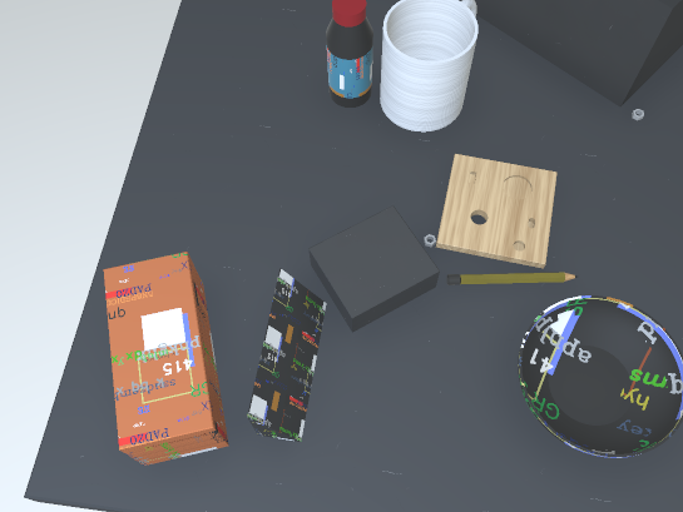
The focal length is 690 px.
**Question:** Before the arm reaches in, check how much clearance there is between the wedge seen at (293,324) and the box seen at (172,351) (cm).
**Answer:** around 2.4cm

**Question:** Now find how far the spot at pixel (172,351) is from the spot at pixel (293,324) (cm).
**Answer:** around 9.9cm

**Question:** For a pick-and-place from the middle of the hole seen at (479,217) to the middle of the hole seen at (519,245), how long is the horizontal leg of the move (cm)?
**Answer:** around 4.4cm

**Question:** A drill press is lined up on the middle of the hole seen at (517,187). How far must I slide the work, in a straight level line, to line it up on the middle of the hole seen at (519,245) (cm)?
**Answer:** around 6.2cm

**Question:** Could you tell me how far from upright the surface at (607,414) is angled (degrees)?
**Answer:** around 90 degrees

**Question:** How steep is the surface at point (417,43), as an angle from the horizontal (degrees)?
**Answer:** around 90 degrees

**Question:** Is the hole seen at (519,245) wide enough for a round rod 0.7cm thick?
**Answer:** yes

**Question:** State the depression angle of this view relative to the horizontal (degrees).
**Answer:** around 63 degrees

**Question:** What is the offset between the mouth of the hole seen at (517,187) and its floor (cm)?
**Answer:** around 0.3cm

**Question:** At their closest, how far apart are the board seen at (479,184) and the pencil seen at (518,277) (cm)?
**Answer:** around 0.6cm

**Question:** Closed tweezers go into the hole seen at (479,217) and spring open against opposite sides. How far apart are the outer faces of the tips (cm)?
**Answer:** around 1.6cm

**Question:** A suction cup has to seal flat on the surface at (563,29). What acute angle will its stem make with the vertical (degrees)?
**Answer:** around 90 degrees

